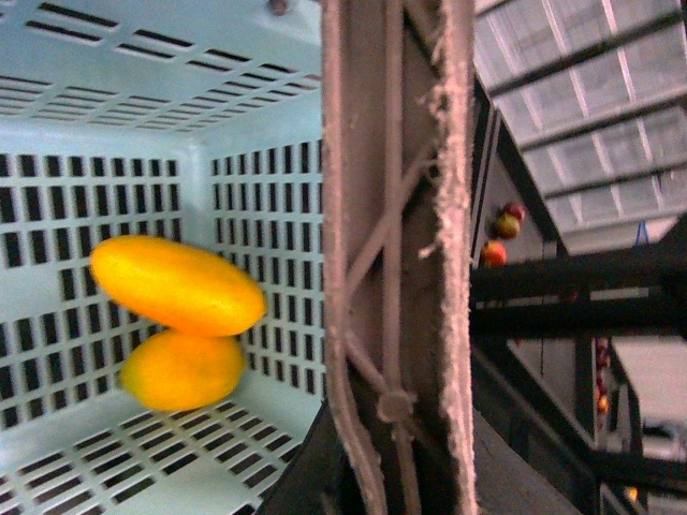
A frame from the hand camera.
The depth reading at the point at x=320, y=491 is 6.0 centimetres.
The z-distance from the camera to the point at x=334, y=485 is 6.1 centimetres.
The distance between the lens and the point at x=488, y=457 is 6.6 centimetres.
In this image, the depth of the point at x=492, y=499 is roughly 5.9 centimetres.
